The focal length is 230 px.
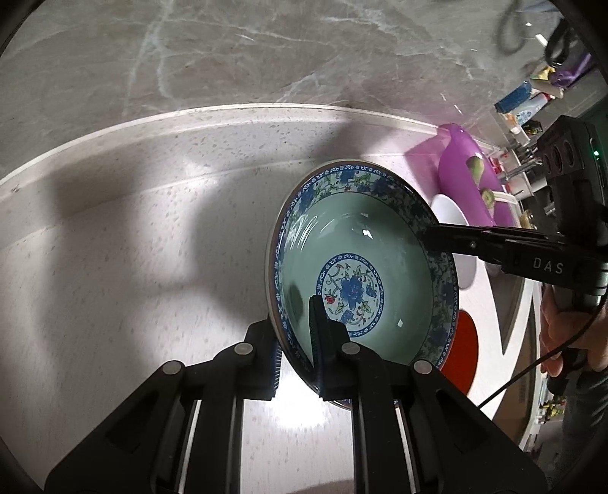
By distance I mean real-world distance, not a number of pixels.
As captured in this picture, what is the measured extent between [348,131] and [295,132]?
0.196 ft

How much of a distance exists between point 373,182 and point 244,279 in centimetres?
11.7

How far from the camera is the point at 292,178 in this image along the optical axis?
0.695 ft

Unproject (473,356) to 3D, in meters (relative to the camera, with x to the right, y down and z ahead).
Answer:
(0.205, 0.130, 0.191)

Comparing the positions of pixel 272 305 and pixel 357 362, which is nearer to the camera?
pixel 357 362

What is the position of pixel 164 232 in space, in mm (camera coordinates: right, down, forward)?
(-98, -9, 151)

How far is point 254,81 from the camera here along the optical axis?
0.383 feet

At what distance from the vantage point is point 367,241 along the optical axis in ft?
0.553

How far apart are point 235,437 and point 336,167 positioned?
5.53 inches

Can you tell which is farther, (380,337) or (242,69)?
(380,337)

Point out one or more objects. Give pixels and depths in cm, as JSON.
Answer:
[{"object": "green bowl", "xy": [353, 243], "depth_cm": 16.6}, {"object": "speckled counter", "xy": [132, 247], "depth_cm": 13.7}]

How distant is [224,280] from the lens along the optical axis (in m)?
0.161

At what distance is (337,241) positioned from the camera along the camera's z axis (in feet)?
0.533

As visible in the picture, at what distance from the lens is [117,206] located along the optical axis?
0.452 feet

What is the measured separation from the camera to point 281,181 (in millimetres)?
205

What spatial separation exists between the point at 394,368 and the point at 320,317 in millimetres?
40

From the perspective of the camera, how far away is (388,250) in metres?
0.170

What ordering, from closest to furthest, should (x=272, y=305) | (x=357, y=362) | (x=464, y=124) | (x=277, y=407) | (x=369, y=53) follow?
(x=357, y=362), (x=272, y=305), (x=369, y=53), (x=277, y=407), (x=464, y=124)
